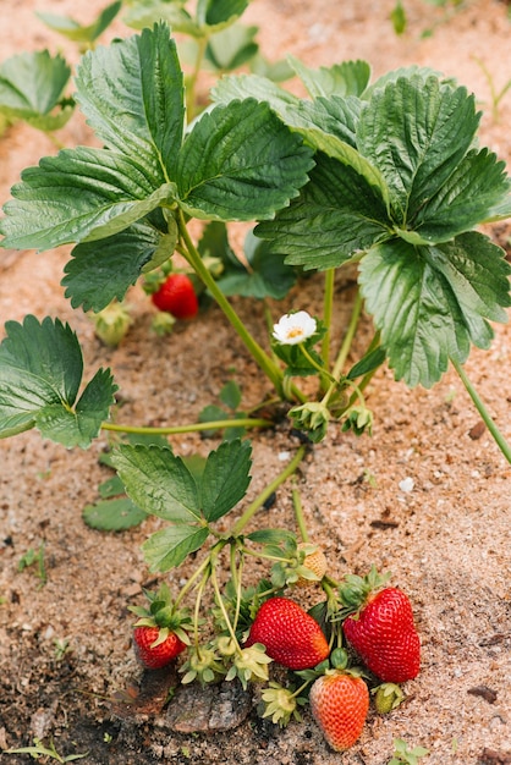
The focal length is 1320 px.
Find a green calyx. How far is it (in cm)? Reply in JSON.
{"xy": [163, 615], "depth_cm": 49.5}
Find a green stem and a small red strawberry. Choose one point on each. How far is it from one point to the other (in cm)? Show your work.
Green stem: at (229, 308), depth ≈ 53.1 cm
Small red strawberry: at (382, 627), depth ≈ 47.5 cm
Offset across the image ≈ 13.1 cm
Depth offset = 53.1 - 47.5 = 5.6 cm
Total distance = √(offset across the image² + depth offset²) = √(13.1² + 5.6²) = 14.2 cm
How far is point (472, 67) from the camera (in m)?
0.695
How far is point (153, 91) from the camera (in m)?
0.490
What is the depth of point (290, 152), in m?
0.470
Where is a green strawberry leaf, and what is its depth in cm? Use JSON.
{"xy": [136, 99], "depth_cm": 49.6}
